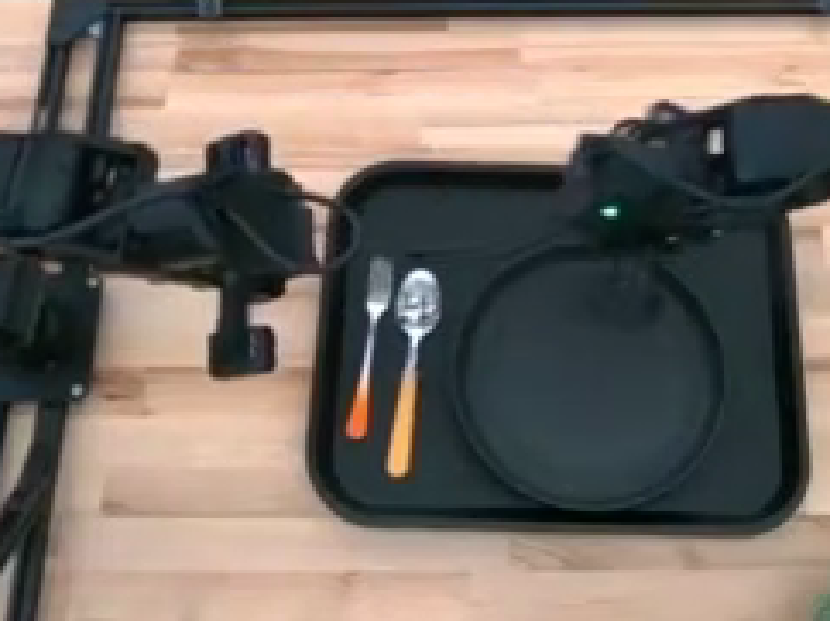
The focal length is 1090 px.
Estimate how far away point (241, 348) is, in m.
0.773
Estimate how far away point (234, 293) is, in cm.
79.8
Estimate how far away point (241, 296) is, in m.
0.803
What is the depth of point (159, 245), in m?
0.679
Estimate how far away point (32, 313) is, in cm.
92.5
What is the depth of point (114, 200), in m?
0.682
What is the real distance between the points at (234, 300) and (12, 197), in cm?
18.9
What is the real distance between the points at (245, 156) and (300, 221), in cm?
8.6
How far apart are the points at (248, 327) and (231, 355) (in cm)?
2.3
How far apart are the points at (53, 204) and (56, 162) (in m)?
0.026
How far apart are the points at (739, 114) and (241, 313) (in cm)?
38.3
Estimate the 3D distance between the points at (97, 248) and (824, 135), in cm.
46.3
